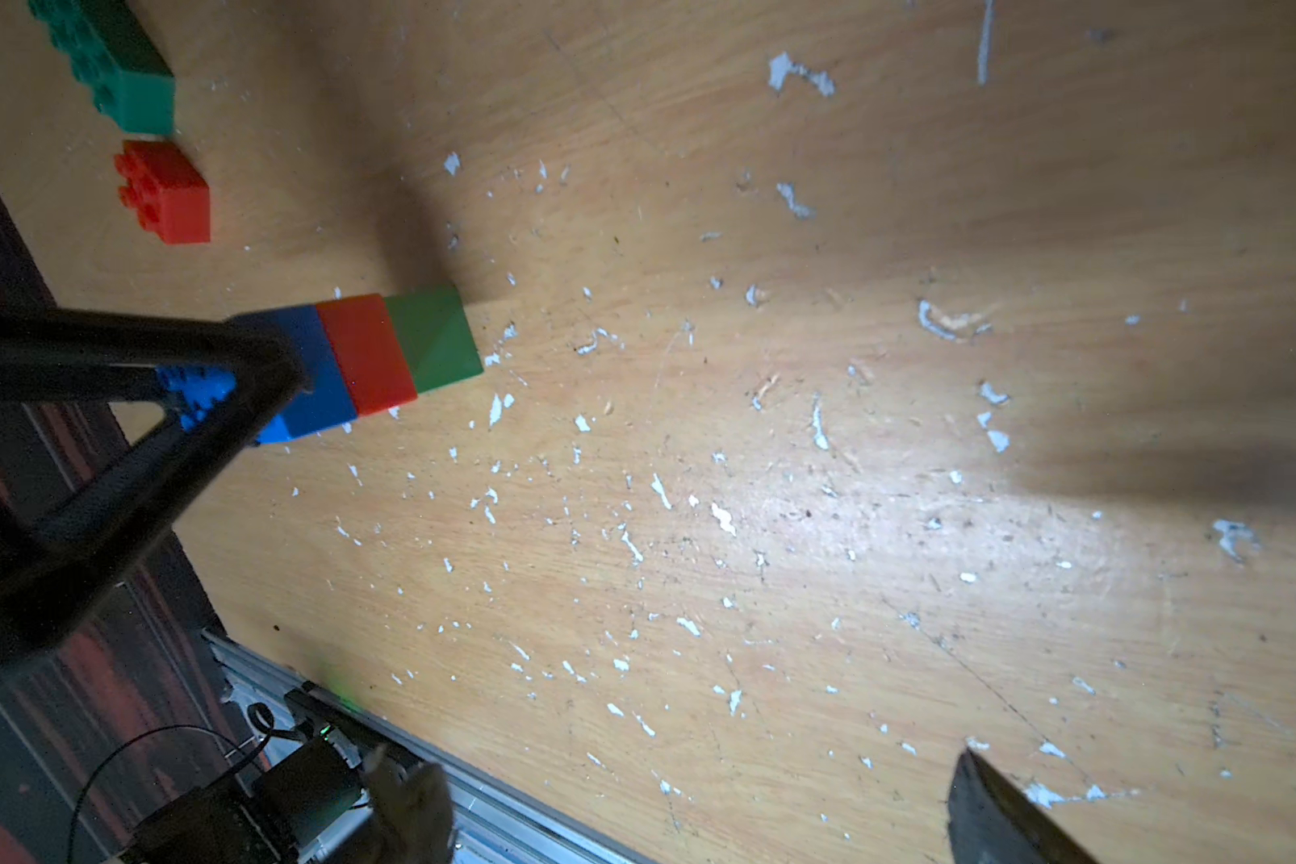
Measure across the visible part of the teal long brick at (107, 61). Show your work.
Real size ~ 3.7 cm
Opposite edges: (78, 81), (146, 36)
Apparent size = sqrt((146 - 78)**2 + (81 - 36)**2) = 82 px
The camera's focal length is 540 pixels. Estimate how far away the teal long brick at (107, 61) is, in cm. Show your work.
Depth = focal length * real size / apparent size = 540 * 3.7 / 82 = 24.4 cm
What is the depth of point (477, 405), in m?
0.22
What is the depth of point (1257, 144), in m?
0.09
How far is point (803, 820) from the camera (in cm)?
21.1
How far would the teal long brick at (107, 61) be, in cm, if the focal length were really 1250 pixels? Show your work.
Depth = focal length * real size / apparent size = 1250 * 3.7 / 82 = 56.4 cm
